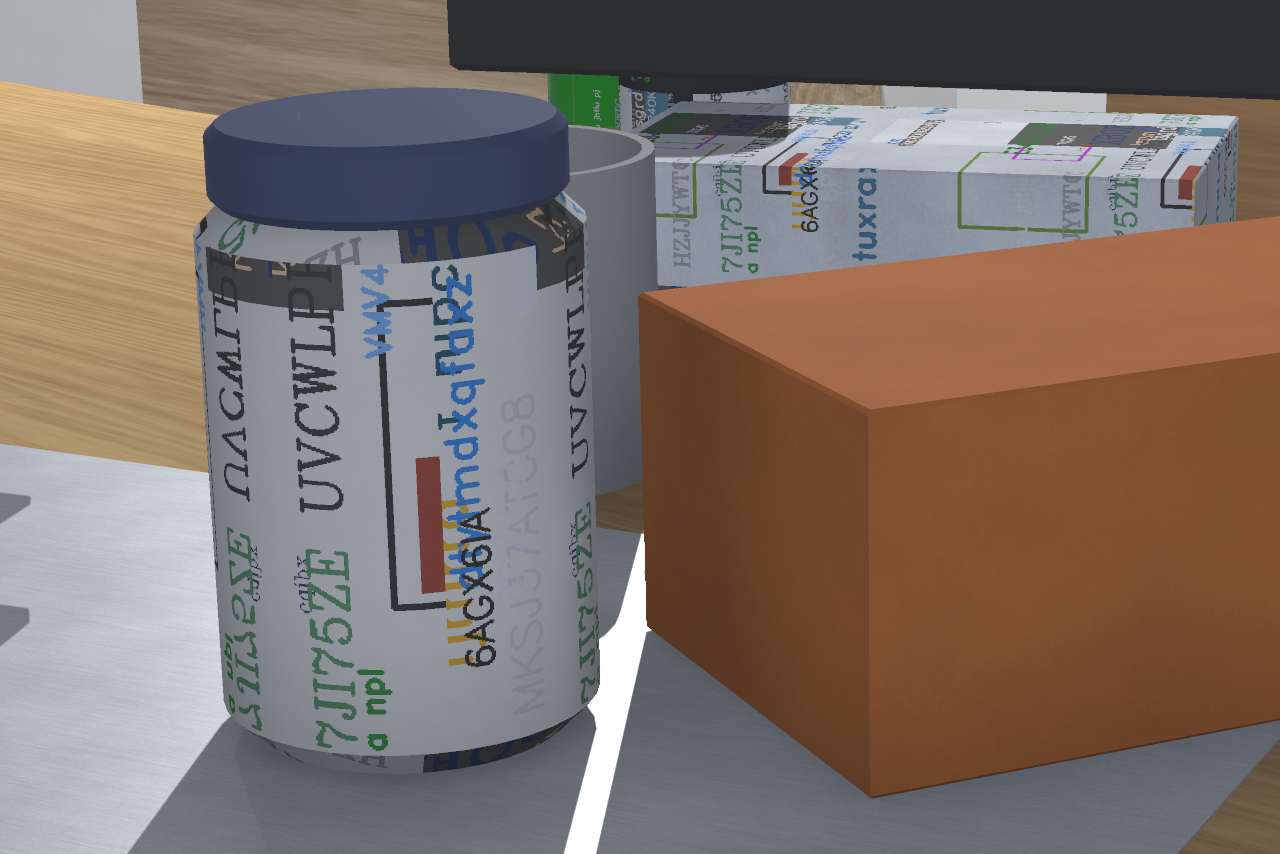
Could you figure out which of the jar at (399, 425) and the surface at (600, 215) is farther away? Format: JSON
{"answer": "surface at (600, 215)"}
distance the jar at (399, 425) and the surface at (807, 694)
Report lengths in inches. Format: JSON
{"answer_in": 3.7}
Say which is more distant from the camera: the surface at (1178, 389) or the surface at (1273, 121). Format: JSON
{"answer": "surface at (1273, 121)"}
